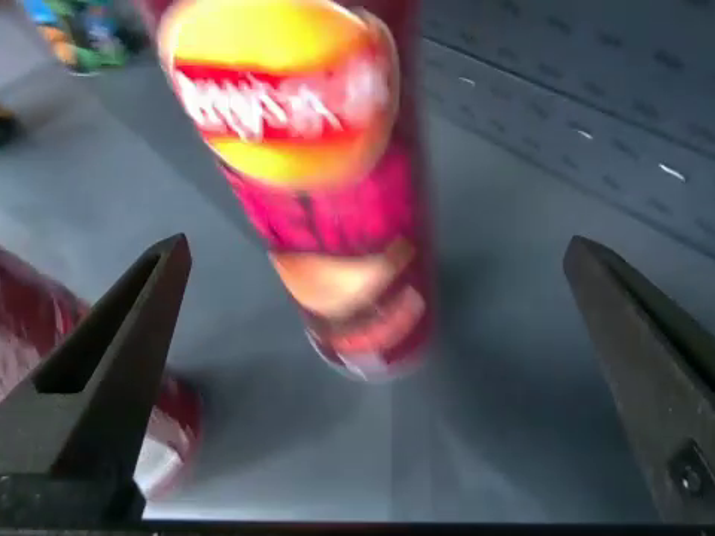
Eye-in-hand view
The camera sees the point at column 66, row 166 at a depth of 354 mm.
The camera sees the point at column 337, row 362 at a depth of 230 mm.
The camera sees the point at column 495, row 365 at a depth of 228 mm.
